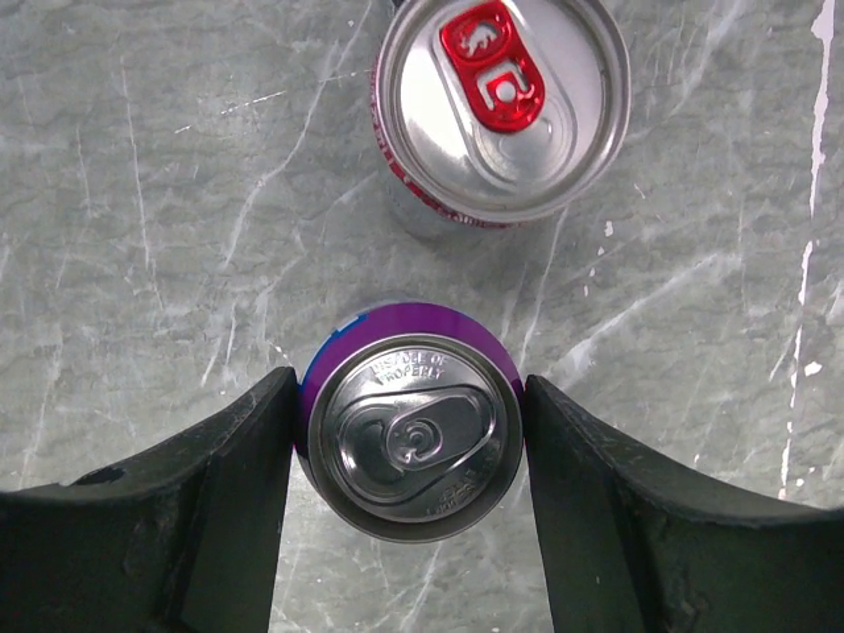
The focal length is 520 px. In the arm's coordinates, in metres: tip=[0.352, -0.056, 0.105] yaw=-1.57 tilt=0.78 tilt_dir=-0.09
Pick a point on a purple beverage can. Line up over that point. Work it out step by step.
Purple beverage can: at (409, 435)
Spot straight below the gripper: (424, 385)
Error right in the image ≈ -0.006 m
Error up in the image ≈ -0.007 m
Image right, in the arm's axes = (cos(yaw), sin(yaw)) = (cos(-1.57), sin(-1.57)) = (0.001, -1.000)
Image up, in the arm's axes = (-sin(yaw), cos(yaw)) = (1.000, 0.001)
Move = error right × image right + error up × image up = -0.006 × (0.001, -1.000) + (-0.007) × (1.000, 0.001) = (-0.007, 0.006) m
New position = tip + move = (0.352, -0.056) + (-0.007, 0.006) = (0.345, -0.050) m
Length of the move = √((-0.007)² + 0.006²) = 0.009 m
Already lined up (within 0.02 m)? 0.009 < 0.02, so yes
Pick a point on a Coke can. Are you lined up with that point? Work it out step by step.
Coke can: at (499, 104)
Spot straight below the gripper: (424, 385)
Error right in the image ≈ 0.011 m
Error up in the image ≈ 0.065 m
Image right, in the arm's axes = (cos(yaw), sin(yaw)) = (cos(-1.57), sin(-1.57)) = (0.001, -1.000)
Image up, in the arm's axes = (-sin(yaw), cos(yaw)) = (1.000, 0.001)
Move = error right × image right + error up × image up = 0.011 × (0.001, -1.000) + 0.065 × (1.000, 0.001) = (0.065, -0.011) m
New position = tip + move = (0.352, -0.056) + (0.065, -0.011) = (0.417, -0.067) m
Length of the move = √(0.065² + (-0.011)²) = 0.066 m
Lined up (within 0.02 m)? 0.066 ≥ 0.02, so no
